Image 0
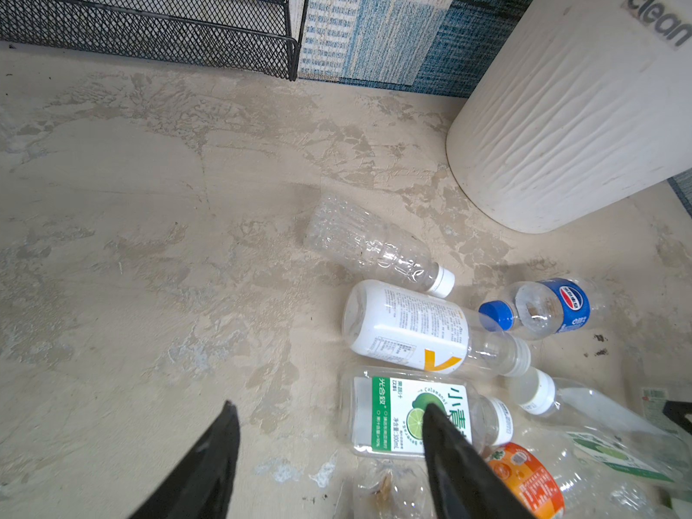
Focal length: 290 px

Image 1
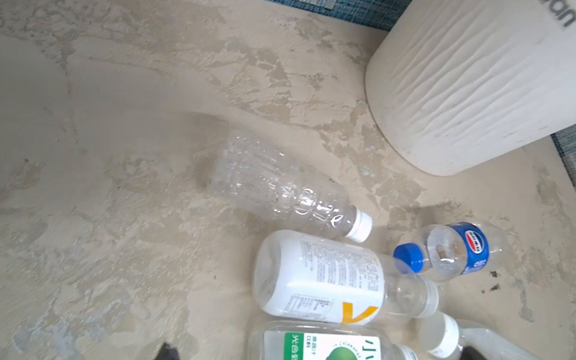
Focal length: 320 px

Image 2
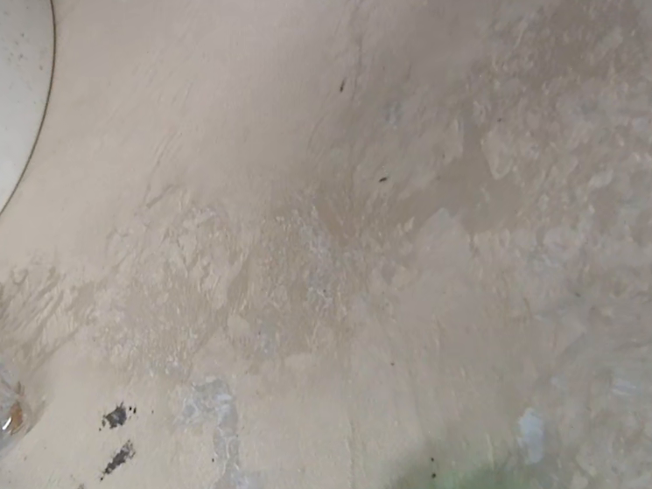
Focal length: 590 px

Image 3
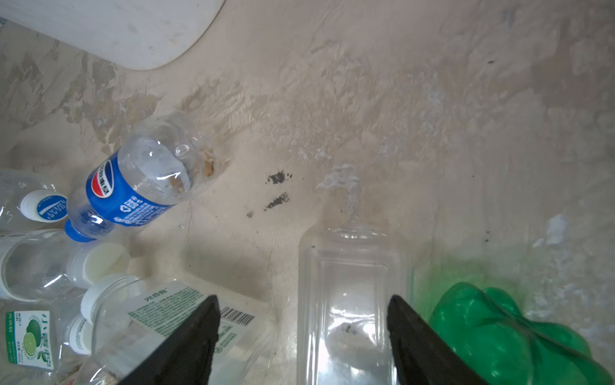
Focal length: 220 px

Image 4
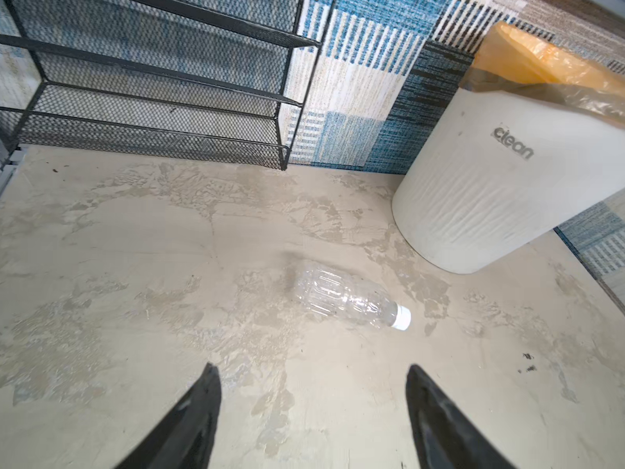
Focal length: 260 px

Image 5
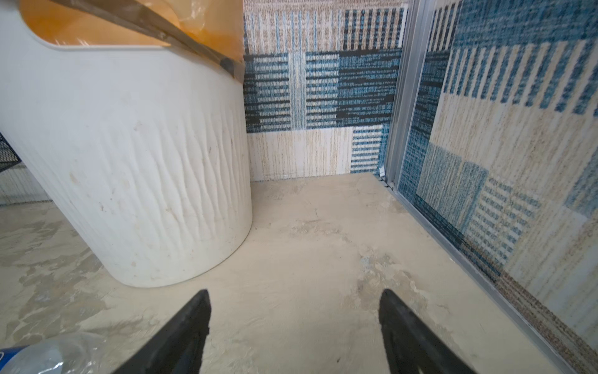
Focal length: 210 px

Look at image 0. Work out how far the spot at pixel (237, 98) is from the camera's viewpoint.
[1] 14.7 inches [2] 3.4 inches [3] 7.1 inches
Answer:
[1]
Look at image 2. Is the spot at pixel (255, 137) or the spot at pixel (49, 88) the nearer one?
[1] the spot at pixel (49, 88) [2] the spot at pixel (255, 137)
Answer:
[2]
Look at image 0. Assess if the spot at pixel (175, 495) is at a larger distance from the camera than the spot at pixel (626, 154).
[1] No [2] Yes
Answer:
[1]
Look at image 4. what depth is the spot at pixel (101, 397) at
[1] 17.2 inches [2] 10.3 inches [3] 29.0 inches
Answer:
[2]
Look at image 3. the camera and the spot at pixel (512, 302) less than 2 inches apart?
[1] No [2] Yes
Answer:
[1]
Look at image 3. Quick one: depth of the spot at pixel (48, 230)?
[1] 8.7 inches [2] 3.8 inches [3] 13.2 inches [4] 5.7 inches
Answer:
[1]
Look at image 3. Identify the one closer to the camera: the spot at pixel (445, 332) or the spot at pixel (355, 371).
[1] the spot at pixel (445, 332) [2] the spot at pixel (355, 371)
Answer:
[1]
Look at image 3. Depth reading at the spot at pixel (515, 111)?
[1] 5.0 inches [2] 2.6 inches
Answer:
[1]
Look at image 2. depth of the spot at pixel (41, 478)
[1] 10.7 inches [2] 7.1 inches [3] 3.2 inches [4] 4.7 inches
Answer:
[1]
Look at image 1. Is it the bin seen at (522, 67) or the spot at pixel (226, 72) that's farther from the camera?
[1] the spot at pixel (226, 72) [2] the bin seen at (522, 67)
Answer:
[1]
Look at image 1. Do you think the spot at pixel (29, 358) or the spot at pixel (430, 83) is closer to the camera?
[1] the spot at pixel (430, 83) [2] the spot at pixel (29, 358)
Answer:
[2]
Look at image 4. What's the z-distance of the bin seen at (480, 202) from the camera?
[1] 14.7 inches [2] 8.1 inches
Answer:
[1]
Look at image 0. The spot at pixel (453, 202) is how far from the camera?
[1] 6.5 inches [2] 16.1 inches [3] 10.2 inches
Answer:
[2]
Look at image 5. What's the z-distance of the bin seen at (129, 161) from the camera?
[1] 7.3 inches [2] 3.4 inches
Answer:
[1]
